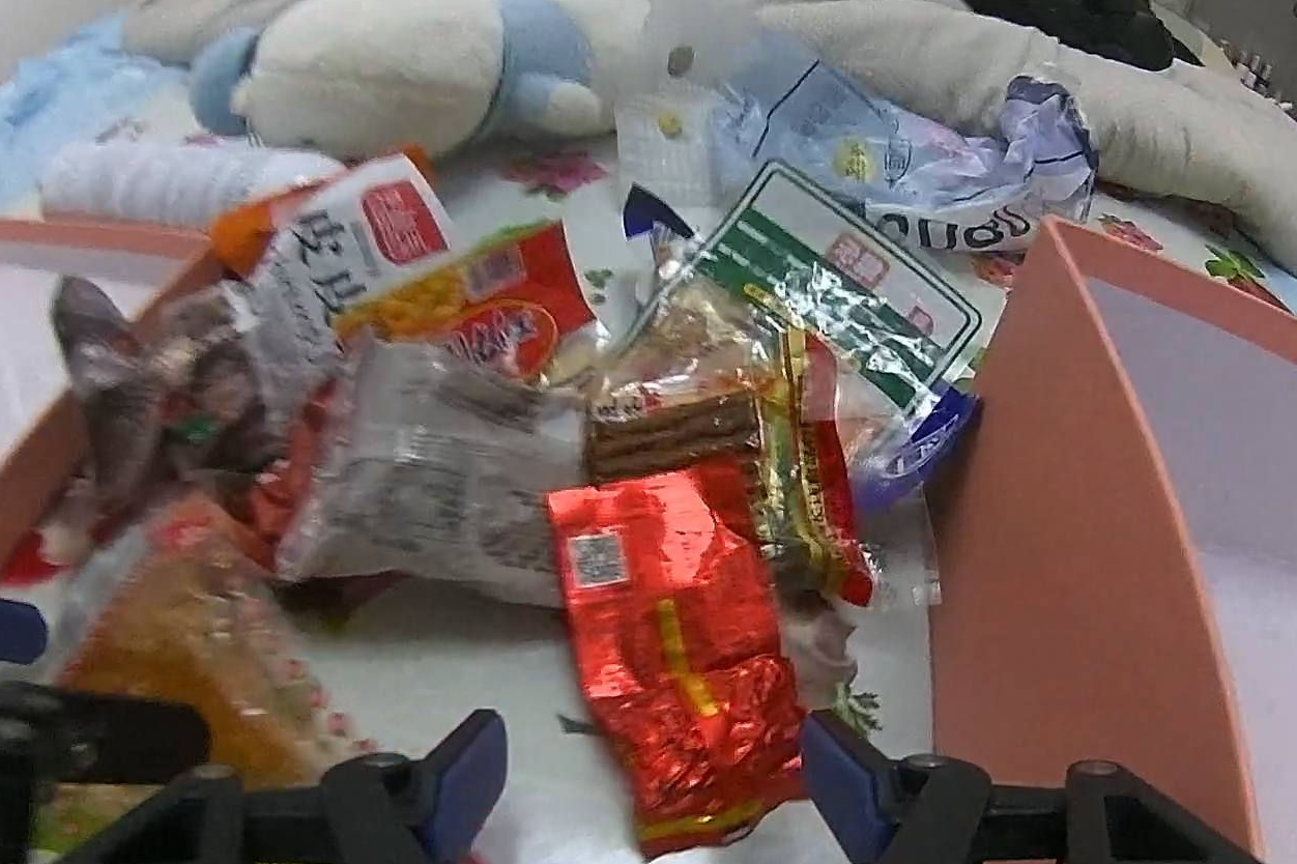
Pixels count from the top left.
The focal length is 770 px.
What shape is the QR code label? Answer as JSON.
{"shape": "square"}
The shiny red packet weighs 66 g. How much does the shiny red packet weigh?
The shiny red packet weighs 66 g.
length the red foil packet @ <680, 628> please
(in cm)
10.2 cm
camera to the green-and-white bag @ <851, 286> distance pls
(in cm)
26.6 cm
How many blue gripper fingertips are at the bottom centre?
Two fingertips
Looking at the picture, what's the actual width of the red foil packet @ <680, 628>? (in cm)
5.5 cm
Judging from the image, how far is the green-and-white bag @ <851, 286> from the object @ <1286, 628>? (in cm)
24.3 cm
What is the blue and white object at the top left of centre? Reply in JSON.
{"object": "plush toy"}
